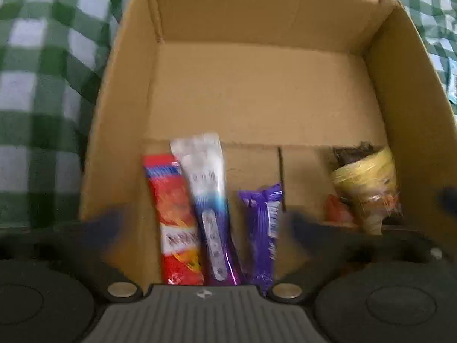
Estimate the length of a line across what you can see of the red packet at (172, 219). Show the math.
Physical span ≈ 3.1 cm
Edge pixels: (159, 222), (194, 216)
Apparent span = √((194 − 159)² + (222 − 216)²) = 36 px
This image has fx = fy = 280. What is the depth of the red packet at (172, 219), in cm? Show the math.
Distance from the camera = focal length × physical span / apparent span = 280 × 3.1 / 36 = 24.1 cm
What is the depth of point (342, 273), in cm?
6.4
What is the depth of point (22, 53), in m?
0.18
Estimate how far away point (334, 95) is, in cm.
29.4
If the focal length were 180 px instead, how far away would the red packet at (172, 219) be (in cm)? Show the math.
Distance from the camera = focal length × physical span / apparent span = 180 × 3.1 / 36 = 15.5 cm
